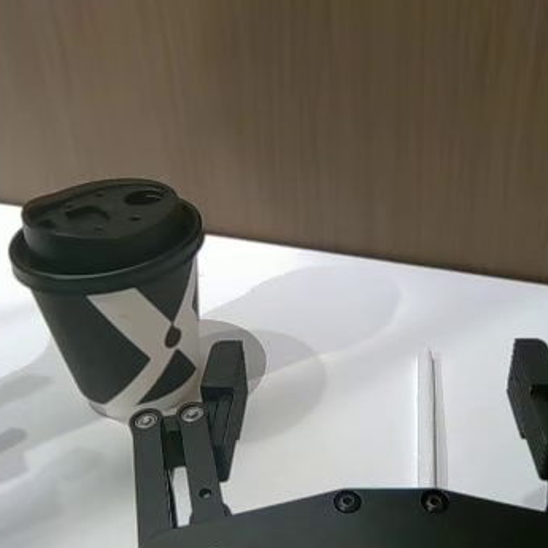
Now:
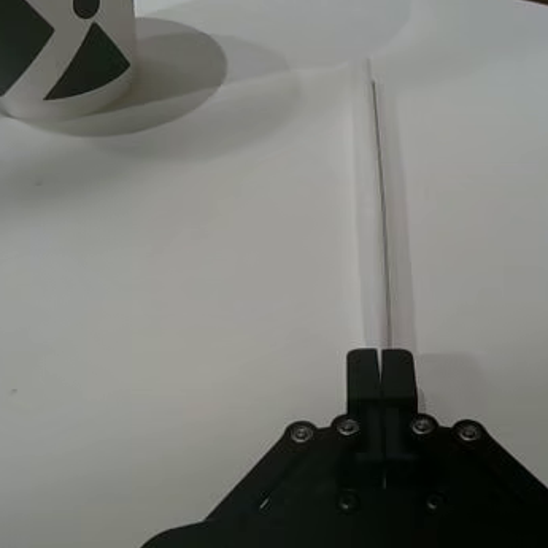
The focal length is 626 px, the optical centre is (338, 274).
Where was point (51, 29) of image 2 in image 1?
[148, 359]
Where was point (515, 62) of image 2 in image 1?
[485, 331]
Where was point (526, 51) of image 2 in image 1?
[493, 321]
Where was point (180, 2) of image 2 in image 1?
[223, 303]
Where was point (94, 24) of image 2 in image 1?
[176, 350]
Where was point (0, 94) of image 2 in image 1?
[103, 403]
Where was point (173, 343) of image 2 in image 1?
out of view
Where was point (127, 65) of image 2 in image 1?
[194, 369]
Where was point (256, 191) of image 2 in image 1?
[302, 465]
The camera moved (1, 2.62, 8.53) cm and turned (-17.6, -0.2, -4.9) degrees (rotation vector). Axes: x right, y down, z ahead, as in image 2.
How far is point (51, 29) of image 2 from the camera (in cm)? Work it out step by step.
Same point in image 1: (148, 359)
Lens distortion: small
Without the rotation = (148, 359) rotated by (17.6, 0.2, 4.9) degrees = (150, 149)
Parallax in y = 149 - 29 = 120 px
Pixels from centre = 149 - 274 = -125 px
Depth = (focal length × move down - pixels from centre × move ahead) / parallax = (626 × 2.62 - (-125) × 8.53) / 120 = (1640.12 - (-1066.25)) / 120 = 2706.37 / 120 = 22.6 cm
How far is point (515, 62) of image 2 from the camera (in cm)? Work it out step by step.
Same point in image 1: (485, 331)
Lens distortion: small
Without the rotation = (485, 331) rotated by (17.6, 0.2, 4.9) degrees = (493, 149)
Parallax in y = 149 - 62 = 87 px
Pixels from centre = 149 - 274 = -125 px
Depth = (focal length × move down - pixels from centre × move ahead) / parallax = (626 × 2.62 - (-125) × 8.53) / 87 = (1640.12 - (-1066.25)) / 87 = 2706.37 / 87 = 31.1 cm
